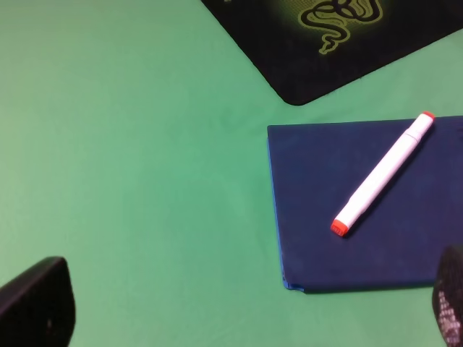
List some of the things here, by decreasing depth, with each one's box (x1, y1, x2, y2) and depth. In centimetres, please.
1. black mouse pad: [202, 0, 463, 105]; 49.7 cm
2. white marker pen: [331, 112, 435, 236]; 37.3 cm
3. dark blue book: [268, 116, 463, 292]; 36.4 cm

